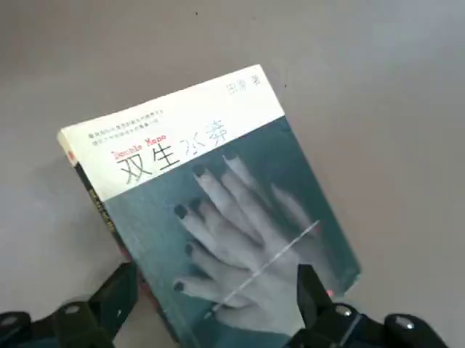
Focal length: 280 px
[request] Is the fingertip distance to the book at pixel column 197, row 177 shorter than 3 cm?
[reply] Nope
